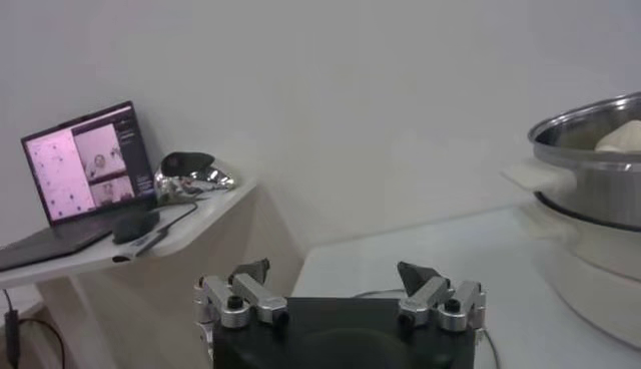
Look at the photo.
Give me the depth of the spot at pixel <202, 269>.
Close to 93.2 cm.
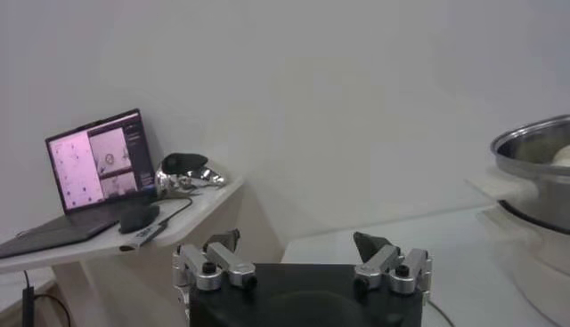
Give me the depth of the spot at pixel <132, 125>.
Close to 86.9 cm.
